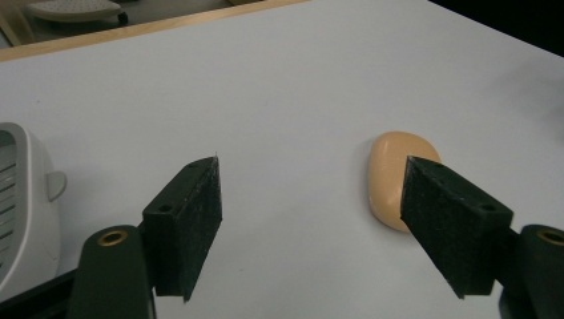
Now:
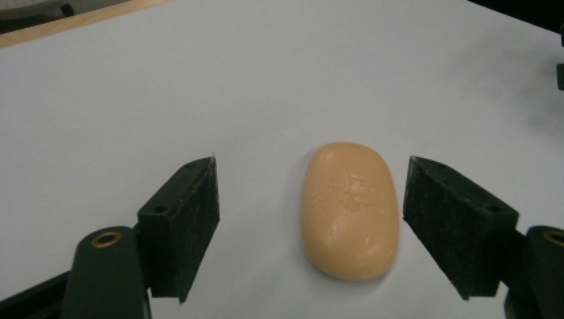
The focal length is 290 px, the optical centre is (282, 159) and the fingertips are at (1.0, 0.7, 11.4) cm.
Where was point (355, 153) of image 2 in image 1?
[410, 142]
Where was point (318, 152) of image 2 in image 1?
[378, 139]
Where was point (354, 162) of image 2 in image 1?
[408, 149]
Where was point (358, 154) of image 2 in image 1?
[412, 143]
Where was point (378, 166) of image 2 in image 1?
[429, 152]
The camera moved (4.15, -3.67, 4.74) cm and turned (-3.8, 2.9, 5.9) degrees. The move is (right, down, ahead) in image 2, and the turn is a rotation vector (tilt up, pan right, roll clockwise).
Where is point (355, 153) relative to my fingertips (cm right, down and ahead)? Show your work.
In image 1: (410, 142)
Lens distortion: small
With the camera's turn undone = (410, 142) rotated by (3.8, -2.9, -5.9) degrees = (390, 111)
Parallax in y = 111 - 153 = -42 px
Pixels from centre = 111 - 159 = -48 px
Depth = (focal length * move down - pixels from centre * move ahead) / parallax = (290 * (-3.67) - (-48) * 4.74) / (-42) = (-1064.3 - (-227.52)) / (-42) = -836.78 / (-42) = 19.9 cm
Right of the camera = (x - centre x) * depth / focal length = (355 - 282) * 19.9 / 290 = 5.0 cm
Down from the camera = (y - centre y) * depth / focal length = (153 - 159) * 19.9 / 290 = -0.4 cm
From the fingertips = (right, down, depth) - fingertips = (5.0, -0.4, 19.9) - (1.0, 0.7, 11.4) = (4.0, -1.1, 8.5) cm
Between the fingers? no
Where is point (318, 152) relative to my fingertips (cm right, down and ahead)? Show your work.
In image 1: (378, 139)
Lens distortion: small
With the camera's turn undone = (378, 139) rotated by (3.8, -2.9, -5.9) degrees = (359, 111)
Parallax in x = 359 - 318 = 41 px
Pixels from centre = 359 - 282 = 77 px
Depth = (focal length * move right - pixels from centre * move ahead) / parallax = (290 * 4.15 - 77 * 4.74) / 41 = (1203.5 - 364.98) / 41 = 838.52 / 41 = 20.5 cm
Right of the camera = (x - centre x) * depth / focal length = (318 - 282) * 20.5 / 290 = 2.5 cm
Down from the camera = (y - centre y) * depth / focal length = (152 - 159) * 20.5 / 290 = -0.5 cm
From the fingertips = (right, down, depth) - fingertips = (2.5, -0.5, 20.5) - (1.0, 0.7, 11.4) = (1.5, -1.2, 9.1) cm
Between the fingers? no
